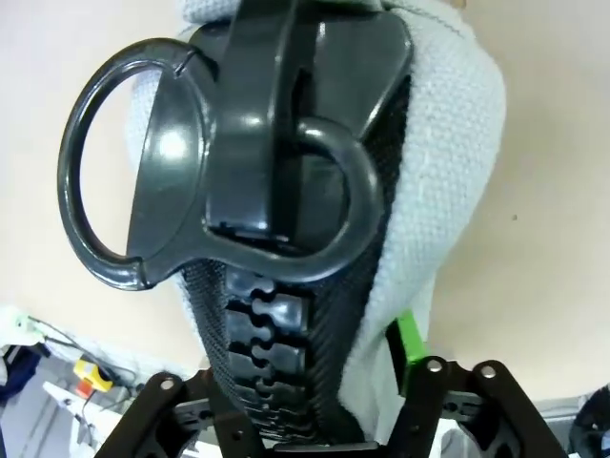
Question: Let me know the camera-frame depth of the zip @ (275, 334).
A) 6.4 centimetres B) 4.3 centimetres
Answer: A) 6.4 centimetres

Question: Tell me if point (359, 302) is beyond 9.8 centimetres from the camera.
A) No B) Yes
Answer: A) No

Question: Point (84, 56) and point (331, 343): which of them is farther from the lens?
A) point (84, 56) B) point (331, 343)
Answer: A) point (84, 56)

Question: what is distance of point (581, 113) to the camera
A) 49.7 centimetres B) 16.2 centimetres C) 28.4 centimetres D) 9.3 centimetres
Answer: D) 9.3 centimetres

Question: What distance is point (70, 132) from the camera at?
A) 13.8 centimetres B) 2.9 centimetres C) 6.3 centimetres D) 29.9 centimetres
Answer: C) 6.3 centimetres

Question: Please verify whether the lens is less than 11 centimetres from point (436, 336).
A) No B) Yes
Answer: A) No

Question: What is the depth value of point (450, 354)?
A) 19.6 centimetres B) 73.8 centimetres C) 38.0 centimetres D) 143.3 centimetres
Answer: A) 19.6 centimetres

